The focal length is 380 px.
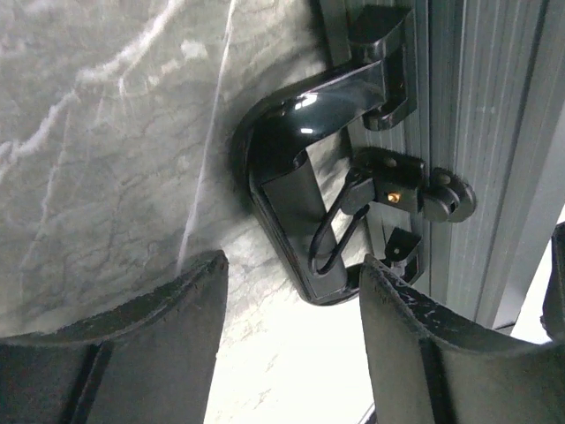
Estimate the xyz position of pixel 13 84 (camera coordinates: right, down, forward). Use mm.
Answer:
(-57, -27, 85)

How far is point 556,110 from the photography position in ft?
0.347

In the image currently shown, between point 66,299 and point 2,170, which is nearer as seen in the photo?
point 2,170

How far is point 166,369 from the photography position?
3.41 inches

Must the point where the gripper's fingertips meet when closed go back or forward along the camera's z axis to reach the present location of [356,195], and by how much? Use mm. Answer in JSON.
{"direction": "forward", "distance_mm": 22}

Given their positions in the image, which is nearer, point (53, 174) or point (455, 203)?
point (53, 174)

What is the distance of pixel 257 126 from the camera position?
0.120 m

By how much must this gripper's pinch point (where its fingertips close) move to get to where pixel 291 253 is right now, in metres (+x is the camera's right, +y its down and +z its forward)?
(0.000, 0.000, 0.014)

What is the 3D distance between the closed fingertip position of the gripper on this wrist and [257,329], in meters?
0.060

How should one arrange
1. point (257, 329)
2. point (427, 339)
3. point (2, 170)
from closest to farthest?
point (427, 339) → point (2, 170) → point (257, 329)

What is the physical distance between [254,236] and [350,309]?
0.146 meters

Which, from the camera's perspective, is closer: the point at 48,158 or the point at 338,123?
the point at 48,158

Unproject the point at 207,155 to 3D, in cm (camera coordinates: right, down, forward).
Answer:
(-2.5, -1.9, 13.1)

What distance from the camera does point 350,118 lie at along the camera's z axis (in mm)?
126

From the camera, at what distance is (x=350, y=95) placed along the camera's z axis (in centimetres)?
12.1

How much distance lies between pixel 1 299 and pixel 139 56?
7.0 cm

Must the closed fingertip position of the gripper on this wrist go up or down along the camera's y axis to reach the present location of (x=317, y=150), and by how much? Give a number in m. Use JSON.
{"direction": "up", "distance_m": 0.047}

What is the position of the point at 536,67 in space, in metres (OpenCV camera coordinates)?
(0.071, -0.040, 0.101)

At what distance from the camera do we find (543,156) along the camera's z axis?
0.392 feet

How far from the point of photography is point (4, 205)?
0.299 ft

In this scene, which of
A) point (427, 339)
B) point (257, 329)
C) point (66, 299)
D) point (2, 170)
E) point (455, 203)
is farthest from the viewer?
point (257, 329)

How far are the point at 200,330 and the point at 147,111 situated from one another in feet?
0.211

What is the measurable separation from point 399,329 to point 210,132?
8.6 cm

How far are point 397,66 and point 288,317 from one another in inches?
5.61

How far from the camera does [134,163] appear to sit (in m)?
0.112

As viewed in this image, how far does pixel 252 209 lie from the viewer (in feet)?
0.506

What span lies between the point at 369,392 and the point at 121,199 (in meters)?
0.381
